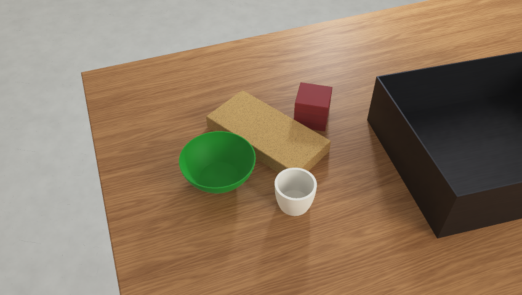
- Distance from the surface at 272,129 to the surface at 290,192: 10.1 cm
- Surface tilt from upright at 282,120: 90°
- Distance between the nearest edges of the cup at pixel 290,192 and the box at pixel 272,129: 0.7 cm
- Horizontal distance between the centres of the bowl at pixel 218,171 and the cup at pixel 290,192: 10.4 cm
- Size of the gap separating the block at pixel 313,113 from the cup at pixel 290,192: 11.1 cm
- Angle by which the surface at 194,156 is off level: 56°
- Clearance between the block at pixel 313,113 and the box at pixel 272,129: 0.5 cm
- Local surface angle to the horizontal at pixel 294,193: 2°
